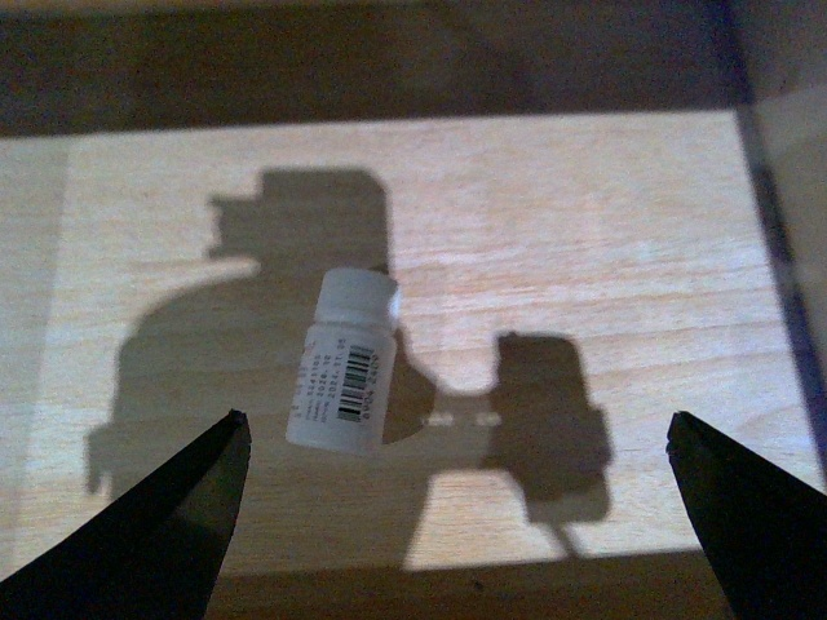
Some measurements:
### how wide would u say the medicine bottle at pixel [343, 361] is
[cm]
2.8 centimeters

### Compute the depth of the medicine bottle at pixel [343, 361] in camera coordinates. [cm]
15.3 centimeters

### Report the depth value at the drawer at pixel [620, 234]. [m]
0.198 meters

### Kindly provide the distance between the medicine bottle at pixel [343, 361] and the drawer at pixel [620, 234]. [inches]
4.7 inches

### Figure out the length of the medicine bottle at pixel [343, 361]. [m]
0.056 meters

